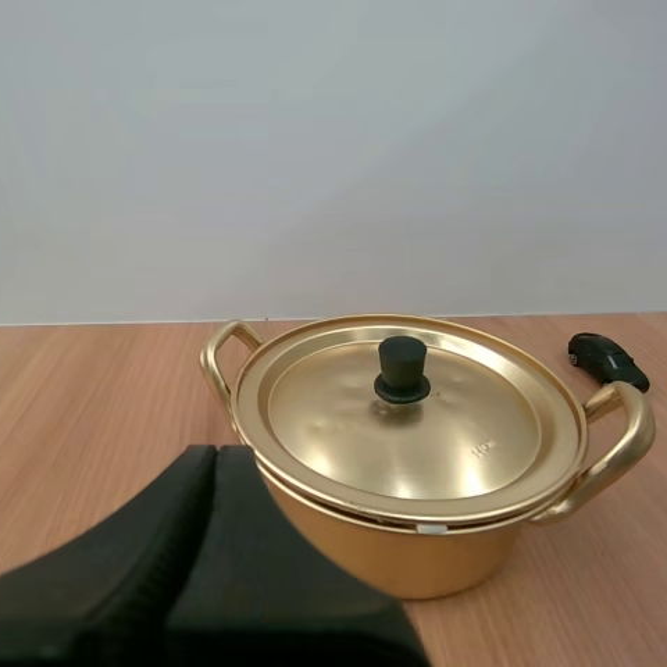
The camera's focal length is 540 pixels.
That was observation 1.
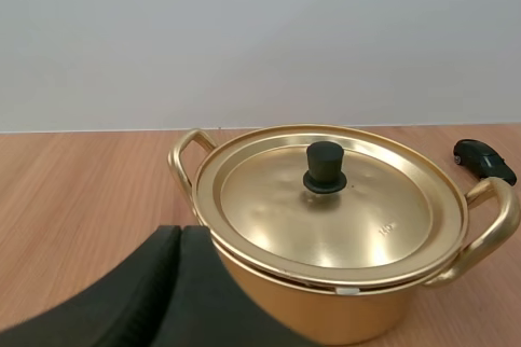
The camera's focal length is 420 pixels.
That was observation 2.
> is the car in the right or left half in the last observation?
right
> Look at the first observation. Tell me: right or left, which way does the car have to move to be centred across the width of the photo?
left
